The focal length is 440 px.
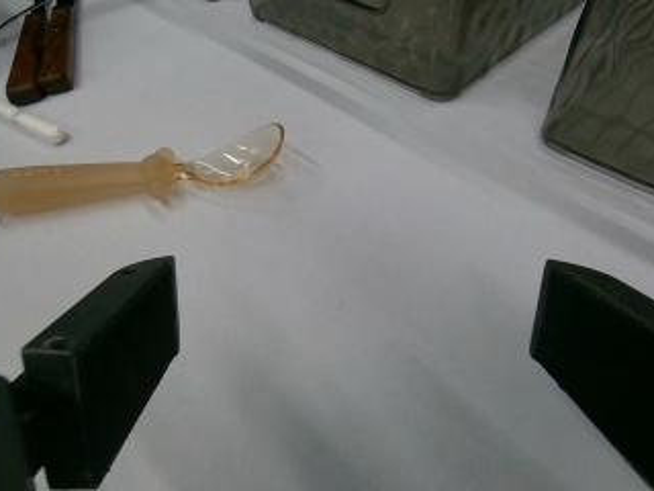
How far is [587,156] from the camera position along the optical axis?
174 mm

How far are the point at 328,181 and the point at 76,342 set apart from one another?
132 mm

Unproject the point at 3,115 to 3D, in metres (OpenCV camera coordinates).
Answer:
(-0.175, -0.070, 0.231)

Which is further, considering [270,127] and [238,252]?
[270,127]

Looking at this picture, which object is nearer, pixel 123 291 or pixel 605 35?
pixel 123 291

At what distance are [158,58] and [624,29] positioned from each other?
0.740 feet

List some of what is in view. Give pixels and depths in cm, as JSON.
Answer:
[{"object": "amber plastic spoon", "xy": [113, 179], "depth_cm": 17.8}]

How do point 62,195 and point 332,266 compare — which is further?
point 62,195

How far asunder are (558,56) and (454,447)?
0.643 feet

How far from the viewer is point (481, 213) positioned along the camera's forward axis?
16.4 cm

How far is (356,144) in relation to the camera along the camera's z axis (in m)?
0.19

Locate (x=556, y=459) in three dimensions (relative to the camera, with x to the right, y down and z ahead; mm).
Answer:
(58, 54, 114)

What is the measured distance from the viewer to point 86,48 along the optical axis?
0.884 feet

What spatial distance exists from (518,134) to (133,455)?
0.18 metres

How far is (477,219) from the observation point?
16.3cm

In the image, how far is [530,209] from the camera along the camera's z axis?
0.16m

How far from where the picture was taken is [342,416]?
0.409 feet

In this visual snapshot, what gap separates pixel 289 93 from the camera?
0.22m
